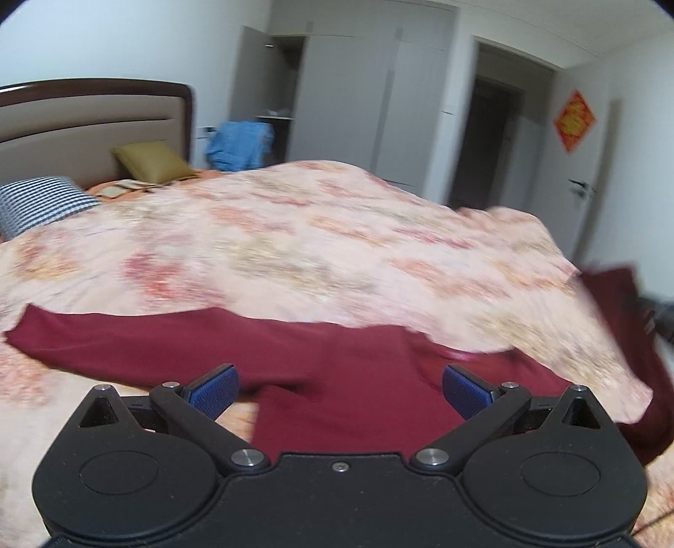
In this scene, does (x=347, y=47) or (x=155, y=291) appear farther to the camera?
(x=347, y=47)

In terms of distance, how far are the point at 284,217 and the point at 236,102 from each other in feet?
7.335

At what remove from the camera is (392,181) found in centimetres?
262.3

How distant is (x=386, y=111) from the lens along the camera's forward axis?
7.774 feet

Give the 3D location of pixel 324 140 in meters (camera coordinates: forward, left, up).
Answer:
(2.586, 0.146, 1.346)

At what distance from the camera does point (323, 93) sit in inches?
94.70

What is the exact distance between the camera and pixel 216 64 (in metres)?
1.903

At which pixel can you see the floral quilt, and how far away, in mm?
[295, 253], 639 mm

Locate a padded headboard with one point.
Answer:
[84,127]

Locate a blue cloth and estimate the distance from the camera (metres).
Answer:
(240, 146), 2.259 metres

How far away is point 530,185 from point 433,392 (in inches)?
113.00

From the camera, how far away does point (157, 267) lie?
490mm

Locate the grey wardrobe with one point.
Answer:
[371,110]

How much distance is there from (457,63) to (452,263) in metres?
2.377

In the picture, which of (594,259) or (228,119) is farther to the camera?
(228,119)

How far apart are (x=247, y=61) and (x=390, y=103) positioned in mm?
1357

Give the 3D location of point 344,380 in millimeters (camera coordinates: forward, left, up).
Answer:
(344, -4, -98)

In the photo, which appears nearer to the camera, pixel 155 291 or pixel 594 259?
pixel 155 291

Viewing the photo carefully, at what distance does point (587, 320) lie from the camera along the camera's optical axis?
1.834ft

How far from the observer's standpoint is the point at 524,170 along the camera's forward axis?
318.3 cm

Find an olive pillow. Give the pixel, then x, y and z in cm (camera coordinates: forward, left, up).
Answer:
(154,162), at (130.2, 94.5, 65.4)

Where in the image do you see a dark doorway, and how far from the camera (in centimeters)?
(489, 139), 347.2 centimeters

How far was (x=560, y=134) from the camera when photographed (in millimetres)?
1845
